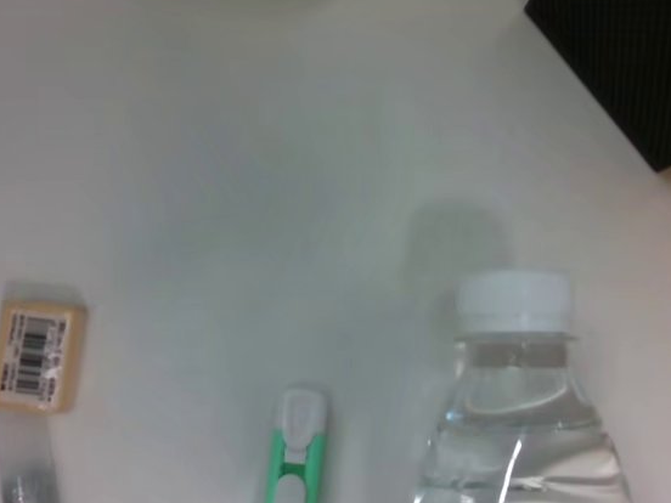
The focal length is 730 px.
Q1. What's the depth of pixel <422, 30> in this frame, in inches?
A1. 9.7 inches

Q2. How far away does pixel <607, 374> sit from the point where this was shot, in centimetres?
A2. 23.2 centimetres

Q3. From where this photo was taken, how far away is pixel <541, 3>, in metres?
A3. 0.229 metres

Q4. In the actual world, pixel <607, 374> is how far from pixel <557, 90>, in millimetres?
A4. 93 millimetres

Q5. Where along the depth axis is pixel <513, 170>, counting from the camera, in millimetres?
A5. 240 millimetres

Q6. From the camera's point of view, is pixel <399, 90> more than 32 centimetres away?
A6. no

